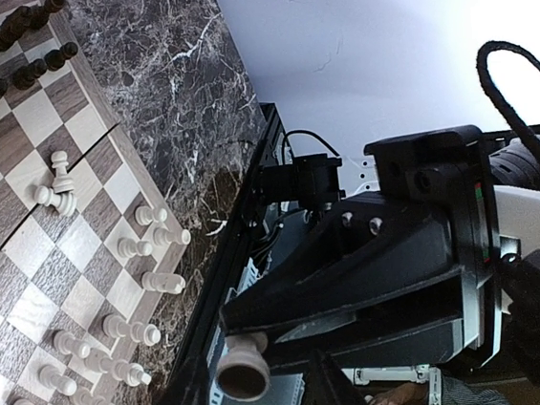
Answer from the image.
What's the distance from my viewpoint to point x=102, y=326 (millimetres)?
It's about 212 mm away.
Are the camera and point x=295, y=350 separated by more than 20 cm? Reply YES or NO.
NO
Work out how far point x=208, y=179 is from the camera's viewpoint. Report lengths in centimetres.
Point x=208, y=179 sits about 42.3 cm away.
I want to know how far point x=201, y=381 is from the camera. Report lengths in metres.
Approximately 0.079 m.
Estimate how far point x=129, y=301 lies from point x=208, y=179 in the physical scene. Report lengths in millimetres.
Straight line: 215 mm.
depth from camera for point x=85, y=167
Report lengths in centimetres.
The depth is 21.1 cm.
